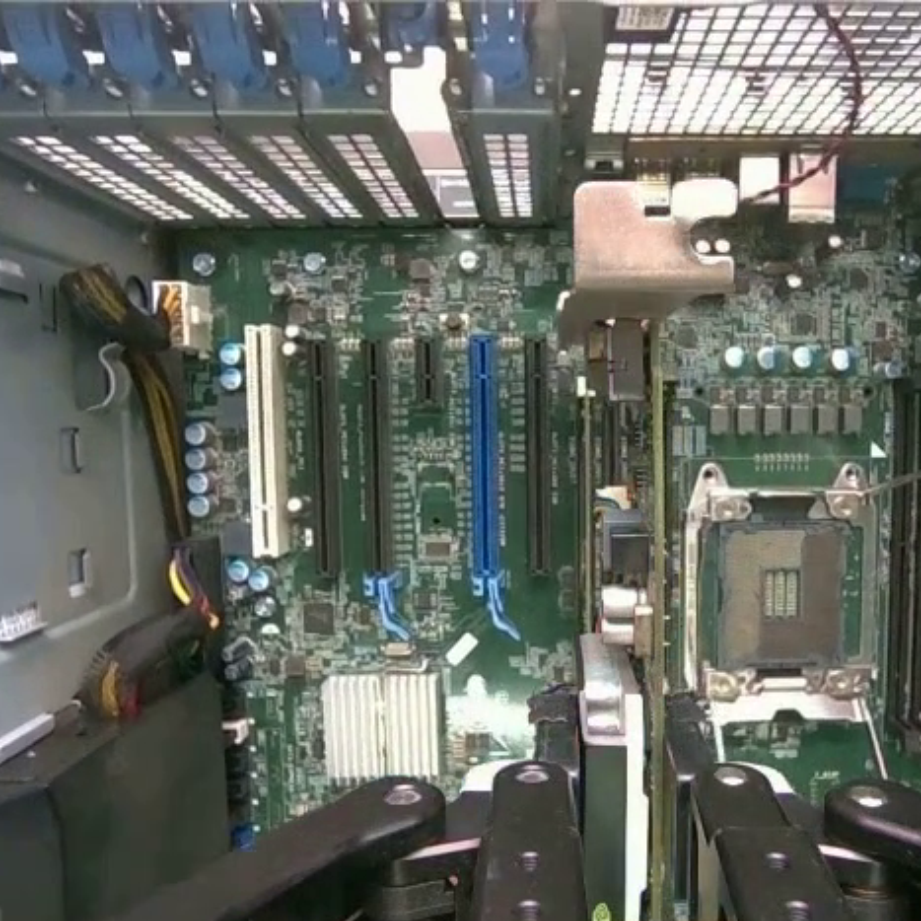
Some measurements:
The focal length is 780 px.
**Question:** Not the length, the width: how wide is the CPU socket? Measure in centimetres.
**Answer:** about 7.7 cm

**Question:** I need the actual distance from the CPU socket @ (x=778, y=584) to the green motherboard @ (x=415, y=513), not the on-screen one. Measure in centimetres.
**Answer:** about 14.5 cm

